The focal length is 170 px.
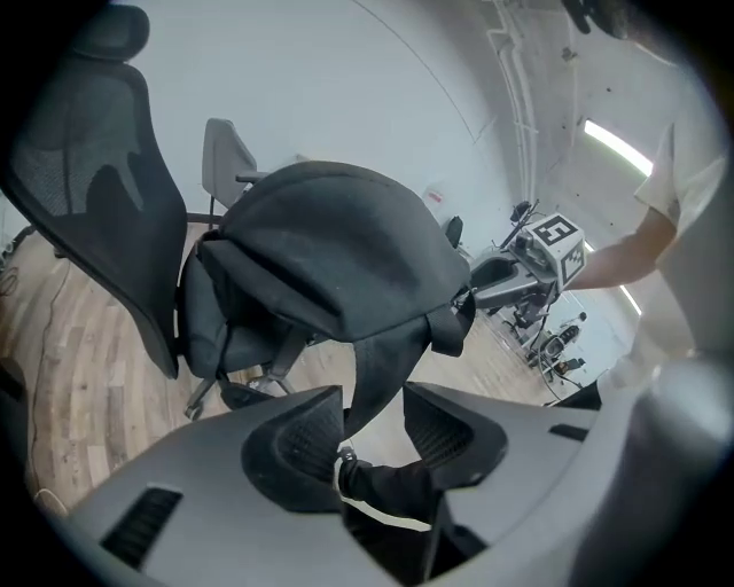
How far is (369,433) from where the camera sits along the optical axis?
71.8 centimetres

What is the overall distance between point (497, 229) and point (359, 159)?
4.95 meters

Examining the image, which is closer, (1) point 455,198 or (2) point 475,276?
(2) point 475,276

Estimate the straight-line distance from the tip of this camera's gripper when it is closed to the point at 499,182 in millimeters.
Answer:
4355

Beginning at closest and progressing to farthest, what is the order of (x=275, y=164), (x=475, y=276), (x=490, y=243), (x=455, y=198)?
(x=475, y=276), (x=275, y=164), (x=455, y=198), (x=490, y=243)

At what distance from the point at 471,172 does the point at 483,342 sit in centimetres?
273.6

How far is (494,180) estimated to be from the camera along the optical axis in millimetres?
2538

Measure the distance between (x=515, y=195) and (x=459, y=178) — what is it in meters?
2.87

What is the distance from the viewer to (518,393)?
81.92 inches

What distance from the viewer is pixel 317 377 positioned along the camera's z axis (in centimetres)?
82.5

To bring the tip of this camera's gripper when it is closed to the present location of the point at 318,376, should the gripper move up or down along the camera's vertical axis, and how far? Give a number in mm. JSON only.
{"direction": "down", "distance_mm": 370}

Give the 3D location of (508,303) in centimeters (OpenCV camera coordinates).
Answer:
(18.7, 1.1, 19.6)

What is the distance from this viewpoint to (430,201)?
2.06m

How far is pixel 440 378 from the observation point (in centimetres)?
158.3

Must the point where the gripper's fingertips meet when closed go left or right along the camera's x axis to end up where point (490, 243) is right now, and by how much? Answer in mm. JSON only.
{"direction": "right", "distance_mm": 3920}

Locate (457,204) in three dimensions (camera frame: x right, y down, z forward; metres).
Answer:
(1.504, -1.565, 2.596)

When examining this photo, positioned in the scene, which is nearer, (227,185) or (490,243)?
(227,185)

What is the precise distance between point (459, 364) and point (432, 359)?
443 millimetres

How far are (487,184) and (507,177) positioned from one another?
782 mm

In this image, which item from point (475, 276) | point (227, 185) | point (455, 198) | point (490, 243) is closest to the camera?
point (475, 276)

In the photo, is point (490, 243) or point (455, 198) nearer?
point (455, 198)

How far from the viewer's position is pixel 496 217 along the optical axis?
3698mm

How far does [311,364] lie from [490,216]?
4.77 meters

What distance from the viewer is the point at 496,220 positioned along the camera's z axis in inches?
151.14

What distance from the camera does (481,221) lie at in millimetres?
3462

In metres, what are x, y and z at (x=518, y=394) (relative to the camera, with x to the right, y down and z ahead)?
(2.448, 1.638, 2.072)

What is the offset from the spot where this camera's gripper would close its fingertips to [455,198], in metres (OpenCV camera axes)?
(1.419, -1.652, 2.365)
